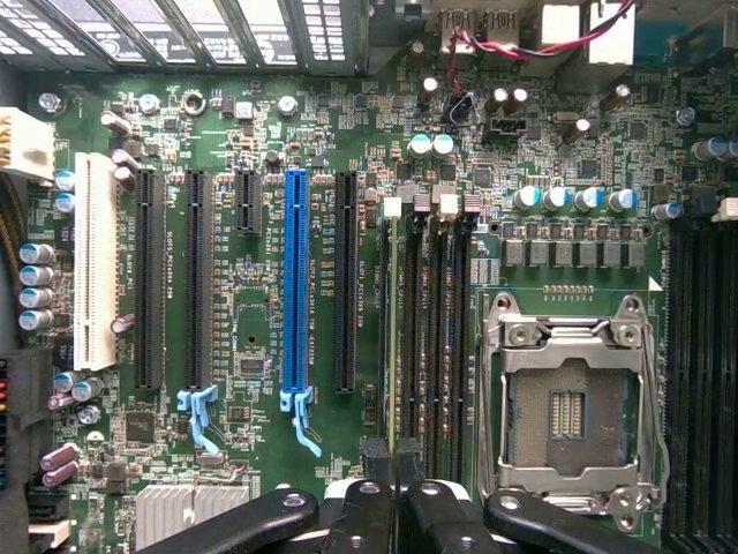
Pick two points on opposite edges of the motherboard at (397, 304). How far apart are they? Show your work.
Real size: about 27.0 cm
Opposite edges: (27, 311), (665, 299)
Size in pixels = sqrt((665 - 27)^2 + (311 - 299)^2) = 638 px
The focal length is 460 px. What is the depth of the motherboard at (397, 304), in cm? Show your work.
Depth = focal length * real size / size in pixels = 460 * 27.0 / 638 = 19.5 cm
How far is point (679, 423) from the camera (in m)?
0.194
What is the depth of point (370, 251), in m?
0.194
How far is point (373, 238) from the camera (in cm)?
19.4
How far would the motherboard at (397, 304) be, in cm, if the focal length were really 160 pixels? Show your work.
Depth = focal length * real size / size in pixels = 160 * 27.0 / 638 = 6.8 cm
